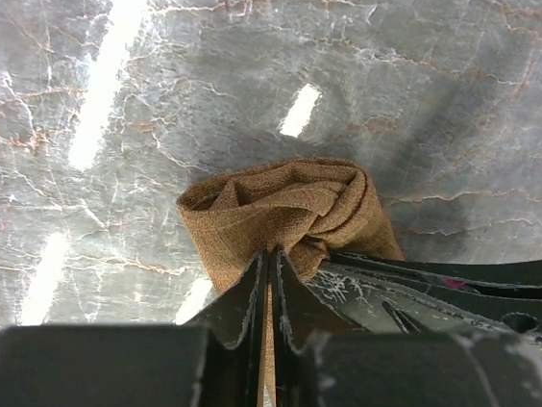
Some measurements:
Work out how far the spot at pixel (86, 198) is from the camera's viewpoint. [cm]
15.1cm.

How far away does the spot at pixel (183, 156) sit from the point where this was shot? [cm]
14.8cm.

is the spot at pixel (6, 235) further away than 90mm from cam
Yes.

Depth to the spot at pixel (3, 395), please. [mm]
30mm.

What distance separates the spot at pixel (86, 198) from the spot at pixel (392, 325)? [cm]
13.5cm.

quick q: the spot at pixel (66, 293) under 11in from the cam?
Yes.

